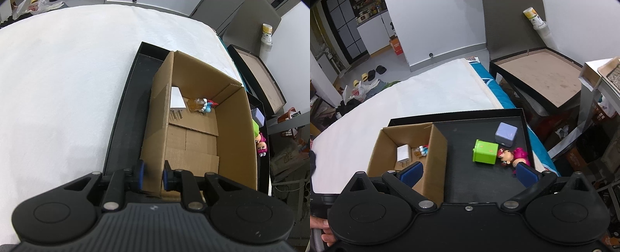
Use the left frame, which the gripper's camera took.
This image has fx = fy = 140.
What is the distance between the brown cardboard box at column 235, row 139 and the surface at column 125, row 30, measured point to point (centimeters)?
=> ~33.3cm
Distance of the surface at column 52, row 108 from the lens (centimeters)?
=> ~18.4cm
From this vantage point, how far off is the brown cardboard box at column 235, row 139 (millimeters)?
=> ~208mm
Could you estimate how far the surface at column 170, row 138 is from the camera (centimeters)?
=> ~21.9cm
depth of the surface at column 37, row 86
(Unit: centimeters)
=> ~18.1cm
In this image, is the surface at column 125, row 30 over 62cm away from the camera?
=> No
